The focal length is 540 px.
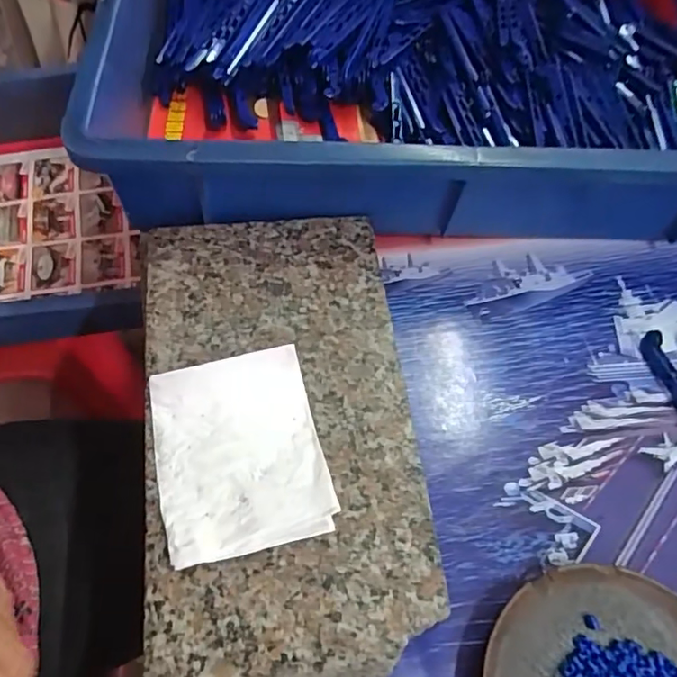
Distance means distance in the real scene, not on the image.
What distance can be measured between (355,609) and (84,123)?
10.79 inches

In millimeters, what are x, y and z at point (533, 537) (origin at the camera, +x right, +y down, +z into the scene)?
(96, 101, 271)

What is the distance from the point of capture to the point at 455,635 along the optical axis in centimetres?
24.2

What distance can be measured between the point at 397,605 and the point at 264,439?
0.311ft

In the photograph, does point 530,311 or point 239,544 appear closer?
point 239,544

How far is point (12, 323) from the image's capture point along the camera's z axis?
439mm

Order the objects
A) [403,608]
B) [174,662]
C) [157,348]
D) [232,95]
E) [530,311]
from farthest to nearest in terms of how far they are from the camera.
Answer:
1. [232,95]
2. [530,311]
3. [157,348]
4. [403,608]
5. [174,662]

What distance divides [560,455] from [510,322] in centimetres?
8.5

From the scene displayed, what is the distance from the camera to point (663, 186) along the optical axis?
321mm

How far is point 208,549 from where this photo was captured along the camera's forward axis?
22.4cm

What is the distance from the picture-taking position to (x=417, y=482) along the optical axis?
25.5cm

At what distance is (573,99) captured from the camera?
15.68 inches

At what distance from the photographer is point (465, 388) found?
31.1cm

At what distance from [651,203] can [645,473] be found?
0.16 m

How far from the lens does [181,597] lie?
0.717ft

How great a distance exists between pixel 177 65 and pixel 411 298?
24.2cm

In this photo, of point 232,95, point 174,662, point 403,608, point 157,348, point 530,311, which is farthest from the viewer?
point 232,95

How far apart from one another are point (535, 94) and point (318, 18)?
17.0cm

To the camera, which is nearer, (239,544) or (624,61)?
(239,544)

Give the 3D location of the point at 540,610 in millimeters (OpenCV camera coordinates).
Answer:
(91, 125, 244)

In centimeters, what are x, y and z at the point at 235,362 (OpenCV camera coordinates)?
(-5.3, 1.3, 26.7)

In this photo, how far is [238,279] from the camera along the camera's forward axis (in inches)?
12.07

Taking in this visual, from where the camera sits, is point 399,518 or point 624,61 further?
point 624,61
